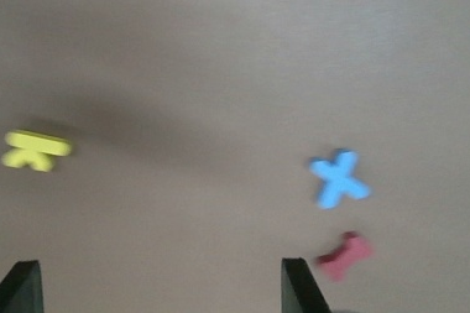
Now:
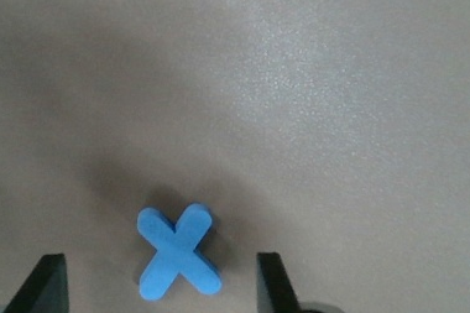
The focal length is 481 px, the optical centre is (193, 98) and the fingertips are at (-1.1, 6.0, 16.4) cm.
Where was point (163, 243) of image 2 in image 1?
[332, 176]
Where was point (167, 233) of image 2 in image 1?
[333, 169]
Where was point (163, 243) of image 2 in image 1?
[332, 175]
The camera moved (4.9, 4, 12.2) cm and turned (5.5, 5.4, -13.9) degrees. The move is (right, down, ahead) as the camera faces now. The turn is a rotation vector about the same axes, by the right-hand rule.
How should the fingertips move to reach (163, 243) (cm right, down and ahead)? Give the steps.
Match in image 1: (332, 176)
Lens distortion: small
With the camera's turn undone = (332, 176) rotated by (-5.5, -5.4, 13.9) degrees = (259, 248)
Parallax in x = 259 - 163 = 96 px
Pixels from centre = 259 - 193 = 66 px
Depth = (focal length * move right - pixels from centre * move ahead) / parallax = (481 * 4.9 - 66 * 12.2) / 96 = (2356.9 - 805.2) / 96 = 1551.7 / 96 = 16.2 cm
Right of the camera = (x - centre x) * depth / focal length = (163 - 193) * 16.2 / 481 = -1.0 cm
Down from the camera = (y - centre y) * depth / focal length = (243 - 98) * 16.2 / 481 = 4.9 cm
Offset = (right, down, depth) - fingertips = (-1.0, 4.9, 16.2) - (-1.1, 6.0, 16.4) = (0.1, -1.1, -0.2) cm
Would closing now pinch that exact spot? maybe
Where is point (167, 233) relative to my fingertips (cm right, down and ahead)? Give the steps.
Match in image 1: (333, 169)
Lens distortion: small
With the camera's turn undone = (333, 169) rotated by (-5.5, -5.4, 13.9) degrees = (261, 241)
Parallax in x = 261 - 167 = 94 px
Pixels from centre = 261 - 193 = 68 px
Depth = (focal length * move right - pixels from centre * move ahead) / parallax = (481 * 4.9 - 68 * 12.2) / 94 = (2356.9 - 829.6) / 94 = 1527.3 / 94 = 16.2 cm
Right of the camera = (x - centre x) * depth / focal length = (167 - 193) * 16.2 / 481 = -0.9 cm
Down from the camera = (y - centre y) * depth / focal length = (233 - 98) * 16.2 / 481 = 4.5 cm
Offset = (right, down, depth) - fingertips = (-0.9, 4.5, 16.2) - (-1.1, 6.0, 16.4) = (0.2, -1.5, -0.2) cm
Would closing now pinch that exact spot? maybe
